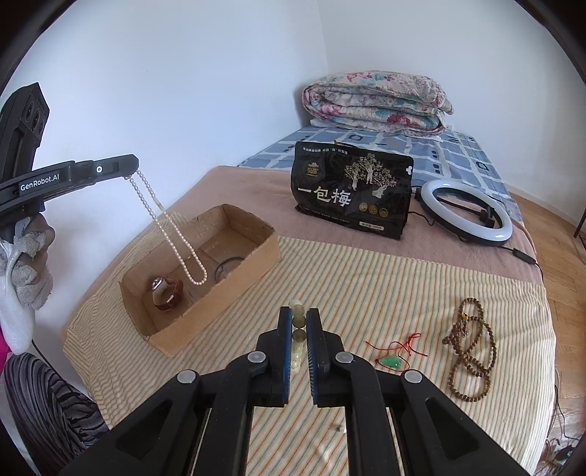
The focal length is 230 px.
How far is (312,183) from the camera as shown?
1.398 feet

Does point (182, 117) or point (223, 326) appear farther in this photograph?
point (182, 117)

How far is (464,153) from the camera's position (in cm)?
73.6

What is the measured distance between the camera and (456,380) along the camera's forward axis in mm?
192

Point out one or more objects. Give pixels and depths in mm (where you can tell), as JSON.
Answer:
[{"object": "cardboard box", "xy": [256, 256], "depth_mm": 324}, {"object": "pale bead bracelet", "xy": [297, 330]}, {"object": "pearl necklace", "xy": [172, 234]}]

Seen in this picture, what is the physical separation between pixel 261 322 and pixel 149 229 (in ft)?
1.476

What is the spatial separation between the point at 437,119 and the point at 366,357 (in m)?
1.067

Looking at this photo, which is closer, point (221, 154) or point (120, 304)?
point (120, 304)

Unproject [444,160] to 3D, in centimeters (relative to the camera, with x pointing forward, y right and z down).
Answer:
(65.7, 56.4, -35.3)

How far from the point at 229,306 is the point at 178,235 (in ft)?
0.579

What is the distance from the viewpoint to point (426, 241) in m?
0.369

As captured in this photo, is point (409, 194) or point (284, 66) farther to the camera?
point (284, 66)

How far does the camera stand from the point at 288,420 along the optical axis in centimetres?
20.4

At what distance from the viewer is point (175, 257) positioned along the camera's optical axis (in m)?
0.392

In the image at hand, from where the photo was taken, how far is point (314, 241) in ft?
1.311

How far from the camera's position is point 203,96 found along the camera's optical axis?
55.9cm

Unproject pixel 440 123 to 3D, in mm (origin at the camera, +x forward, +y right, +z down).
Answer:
(751, 675, -607)

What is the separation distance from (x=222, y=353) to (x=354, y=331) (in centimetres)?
17.8
